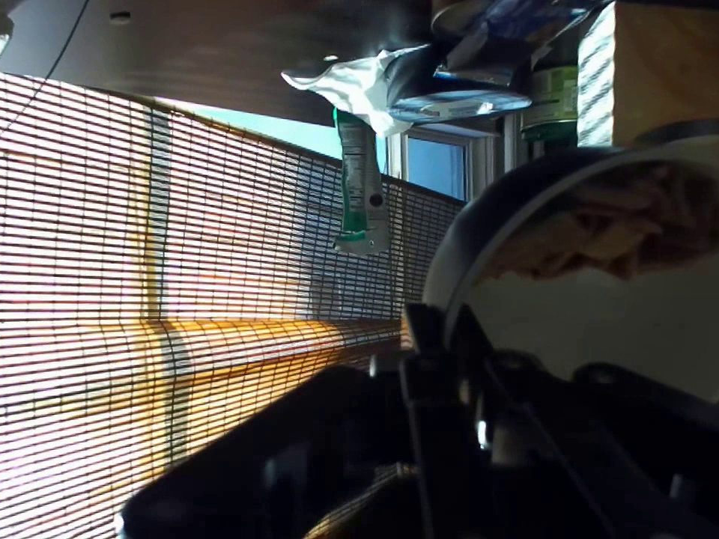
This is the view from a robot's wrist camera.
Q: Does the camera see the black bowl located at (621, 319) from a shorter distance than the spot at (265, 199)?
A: yes
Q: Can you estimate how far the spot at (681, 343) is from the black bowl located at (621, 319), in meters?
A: about 0.023 m
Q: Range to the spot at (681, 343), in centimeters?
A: about 20.6 cm
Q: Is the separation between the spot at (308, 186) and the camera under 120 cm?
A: no
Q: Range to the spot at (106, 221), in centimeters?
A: about 124.8 cm
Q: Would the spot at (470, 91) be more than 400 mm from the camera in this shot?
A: yes
